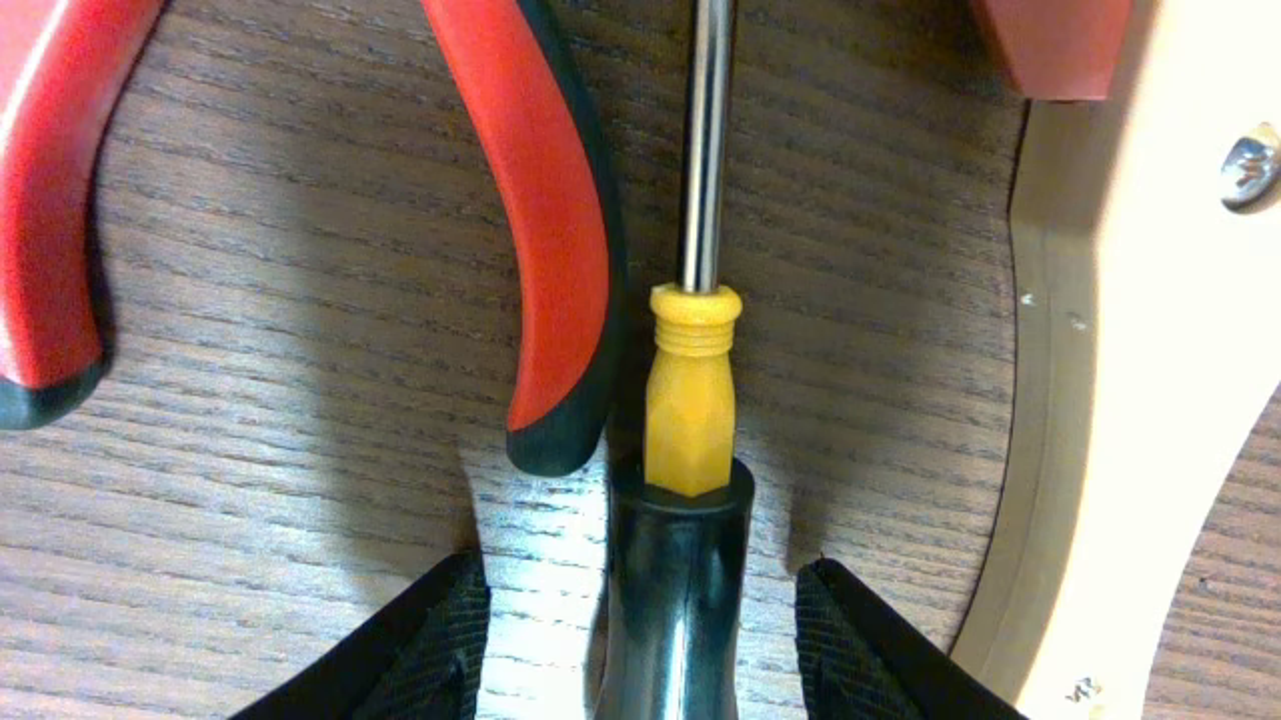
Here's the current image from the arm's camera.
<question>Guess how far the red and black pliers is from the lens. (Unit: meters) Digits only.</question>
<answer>0.060</answer>
